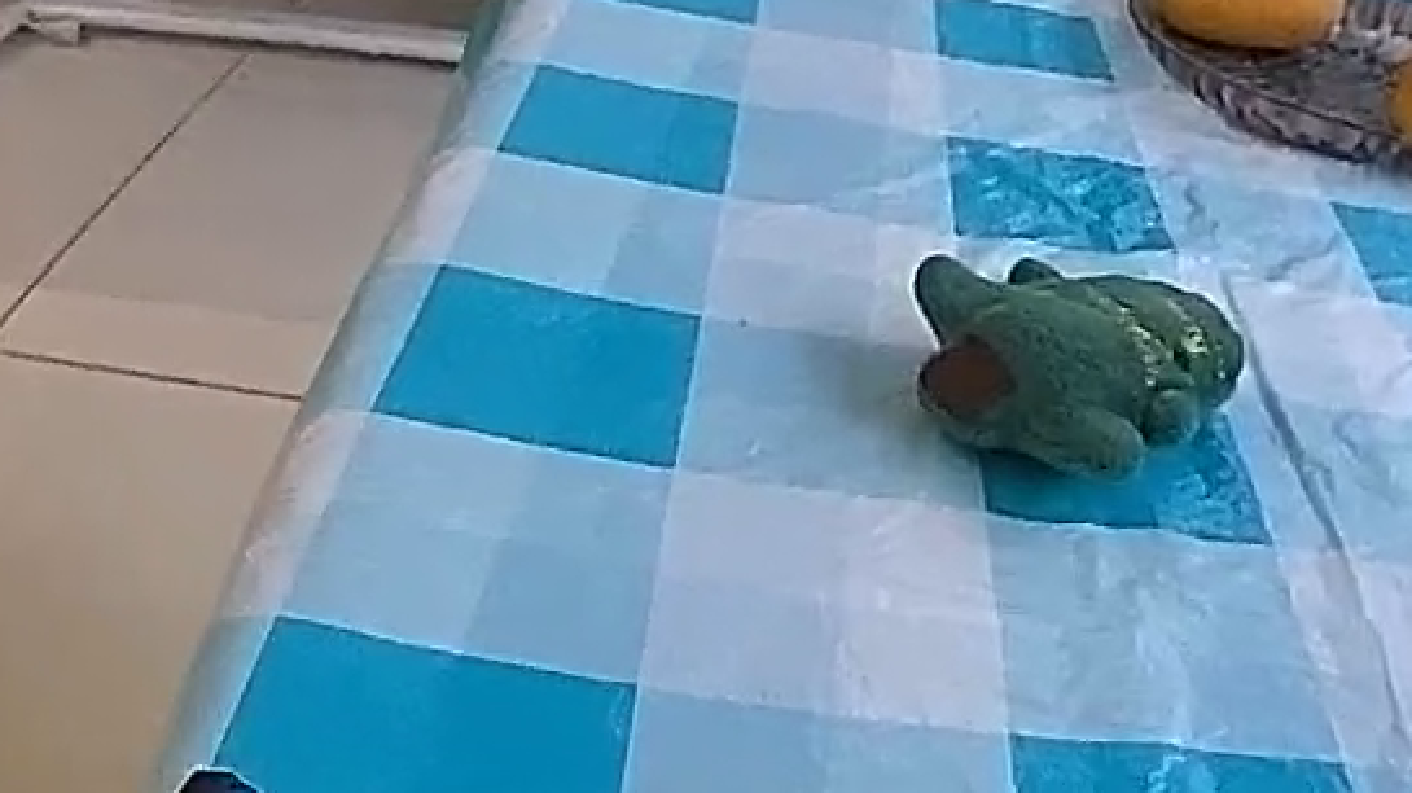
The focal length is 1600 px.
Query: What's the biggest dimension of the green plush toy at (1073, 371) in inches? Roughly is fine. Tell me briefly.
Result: 2 in, roughly.
